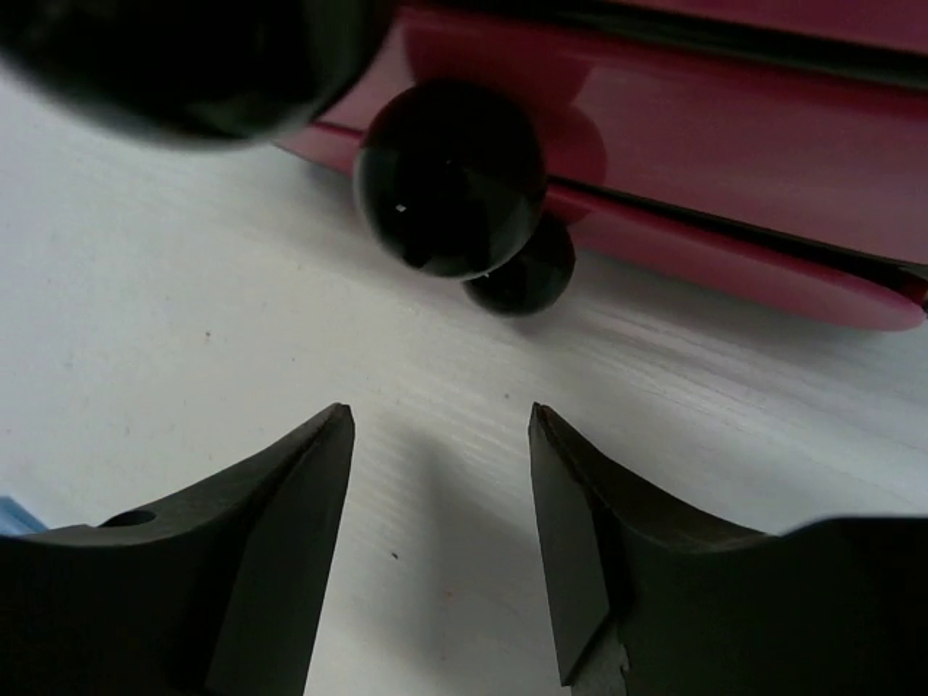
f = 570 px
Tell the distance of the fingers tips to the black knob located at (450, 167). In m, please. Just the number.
0.078
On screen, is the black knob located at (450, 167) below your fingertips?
no
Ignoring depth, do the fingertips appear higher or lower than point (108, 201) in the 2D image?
lower
